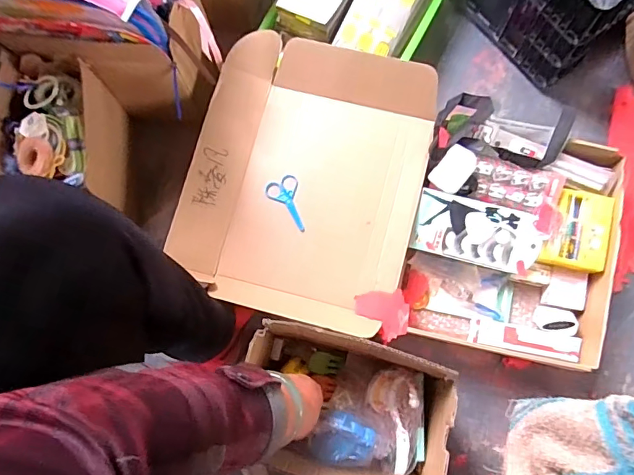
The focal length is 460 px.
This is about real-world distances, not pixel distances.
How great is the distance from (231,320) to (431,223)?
1.060 ft

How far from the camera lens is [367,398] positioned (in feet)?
1.98

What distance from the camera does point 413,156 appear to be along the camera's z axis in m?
0.70

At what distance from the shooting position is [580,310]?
0.68 m

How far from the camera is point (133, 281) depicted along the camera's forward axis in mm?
370

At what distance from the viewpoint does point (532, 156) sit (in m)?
0.69

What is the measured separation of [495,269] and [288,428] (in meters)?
0.44

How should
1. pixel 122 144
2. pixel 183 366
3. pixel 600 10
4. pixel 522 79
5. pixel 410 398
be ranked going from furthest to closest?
pixel 522 79
pixel 122 144
pixel 600 10
pixel 410 398
pixel 183 366

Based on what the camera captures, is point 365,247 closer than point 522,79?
Yes

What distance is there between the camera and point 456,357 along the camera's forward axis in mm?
711

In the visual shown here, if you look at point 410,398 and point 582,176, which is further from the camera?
point 582,176

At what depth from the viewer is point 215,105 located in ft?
2.36

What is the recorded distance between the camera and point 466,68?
83.6cm

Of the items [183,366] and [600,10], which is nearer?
[183,366]

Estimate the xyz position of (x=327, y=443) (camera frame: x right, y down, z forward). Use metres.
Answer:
(0.013, 0.246, 0.535)

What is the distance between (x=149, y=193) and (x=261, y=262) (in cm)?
25.0

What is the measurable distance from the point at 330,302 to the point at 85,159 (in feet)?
1.25

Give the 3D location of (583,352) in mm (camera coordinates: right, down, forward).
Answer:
(383, 166, 654)

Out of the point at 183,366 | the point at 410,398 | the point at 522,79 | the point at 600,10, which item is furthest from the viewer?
the point at 522,79

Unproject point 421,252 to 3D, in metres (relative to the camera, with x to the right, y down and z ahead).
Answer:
(0.160, 0.025, 0.707)

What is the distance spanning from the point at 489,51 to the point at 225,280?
607 mm

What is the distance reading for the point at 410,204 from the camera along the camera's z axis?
0.69m

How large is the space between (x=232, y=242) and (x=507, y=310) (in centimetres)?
43.2
